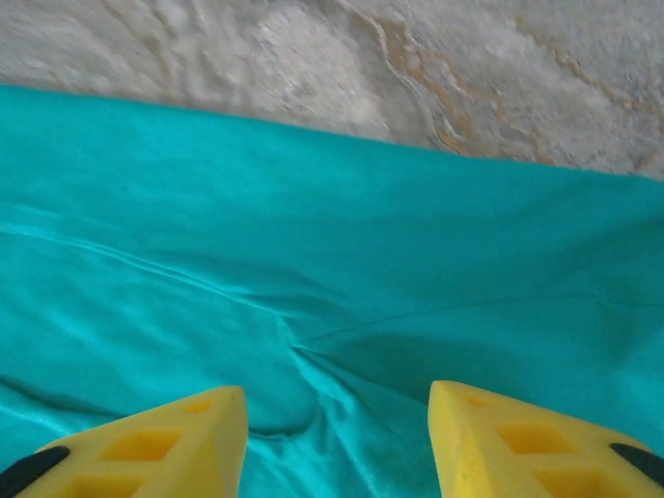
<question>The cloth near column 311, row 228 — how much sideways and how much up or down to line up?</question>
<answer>1.0 cm left / 0.7 cm up.</answer>
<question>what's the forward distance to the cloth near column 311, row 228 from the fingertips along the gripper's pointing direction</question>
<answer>8.9 cm.</answer>
